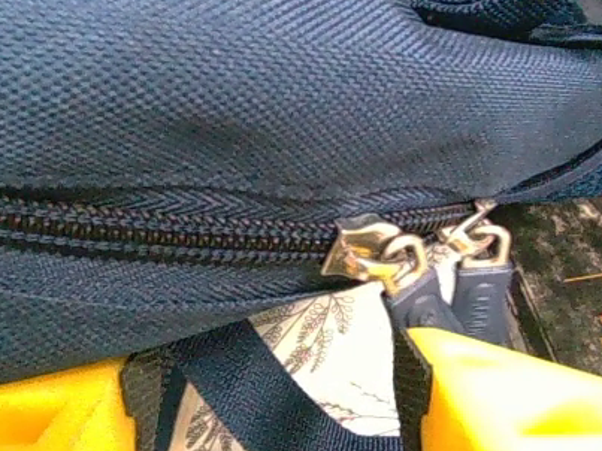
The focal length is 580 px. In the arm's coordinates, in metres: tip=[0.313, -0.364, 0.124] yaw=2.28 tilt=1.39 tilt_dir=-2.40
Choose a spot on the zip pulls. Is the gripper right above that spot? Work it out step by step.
Zip pulls: at (419, 262)
Going straight down, the gripper lands at: (276, 355)
Offset right in the picture ≈ 0.025 m
Offset up in the picture ≈ 0.004 m
Picture right, in the arm's axes = (cos(yaw), sin(yaw)) = (cos(2.28), sin(2.28)) = (-0.651, 0.759)
Picture up, in the arm's axes = (-sin(yaw), cos(yaw)) = (-0.759, -0.651)
Move = offset right * picture right + offset up * picture up = 0.025 * (-0.651, 0.759) + 0.004 * (-0.759, -0.651) = (-0.019, 0.016) m
Goal = tip + move = (0.313, -0.364) + (-0.019, 0.016) = (0.294, -0.348) m
Length of the move = sqrt((-0.019)^2 + 0.016^2) = 0.025 m
Lined up (within 0.02 m)? 0.025 >= 0.02, so no
